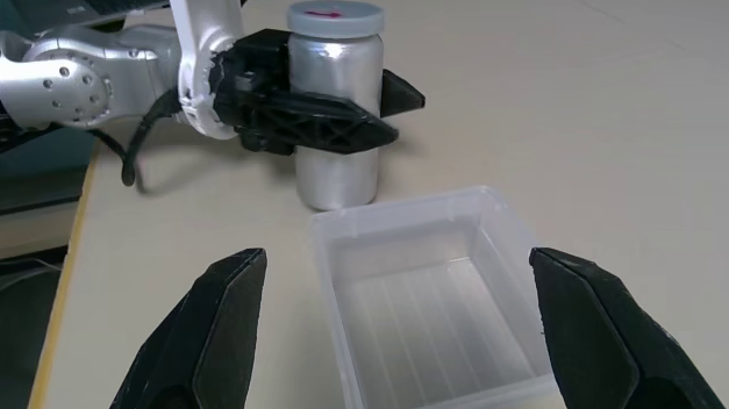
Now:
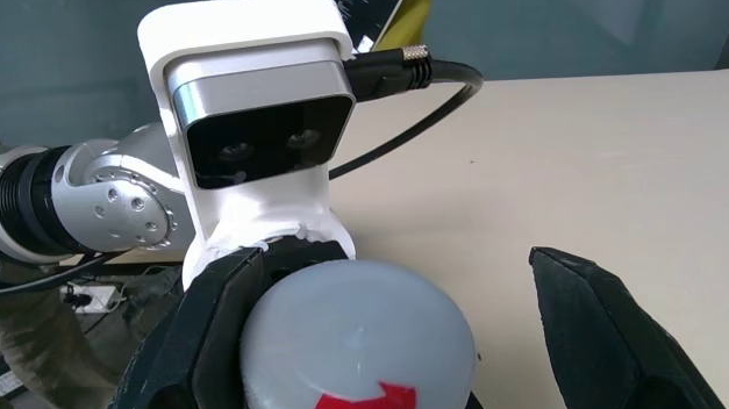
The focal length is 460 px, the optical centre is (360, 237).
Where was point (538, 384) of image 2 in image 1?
[416, 162]
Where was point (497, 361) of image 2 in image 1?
[383, 157]
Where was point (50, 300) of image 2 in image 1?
out of view
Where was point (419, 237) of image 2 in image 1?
hidden
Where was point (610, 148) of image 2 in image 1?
[436, 31]
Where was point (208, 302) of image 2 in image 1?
on the gripper
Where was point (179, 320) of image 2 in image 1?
on the gripper
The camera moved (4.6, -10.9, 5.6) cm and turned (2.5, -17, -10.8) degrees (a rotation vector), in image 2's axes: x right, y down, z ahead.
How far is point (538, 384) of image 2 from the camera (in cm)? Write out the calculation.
Match in image 1: (416, 162)
Lens distortion: small
With the camera's turn undone = (416, 162) rotated by (-2.5, 17, 10.8) degrees = (575, 203)
Parallax in y = 203 - 384 = -181 px
Pixels from centre = 203 - 237 = -34 px
Depth = (focal length * move down - pixels from centre * move ahead) / parallax = (460 * (-10.9) - (-34) * 5.6) / (-181) = (-5014 - (-190.4)) / (-181) = -4823.6 / (-181) = 26.6 cm
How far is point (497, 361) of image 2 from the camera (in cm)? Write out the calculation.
Match in image 1: (383, 157)
Lens distortion: small
With the camera's turn undone = (383, 157) rotated by (-2.5, 17, 10.8) degrees = (539, 192)
Parallax in y = 192 - 361 = -169 px
Pixels from centre = 192 - 237 = -45 px
Depth = (focal length * move down - pixels from centre * move ahead) / parallax = (460 * (-10.9) - (-45) * 5.6) / (-169) = (-5014 - (-252)) / (-169) = -4762 / (-169) = 28.2 cm
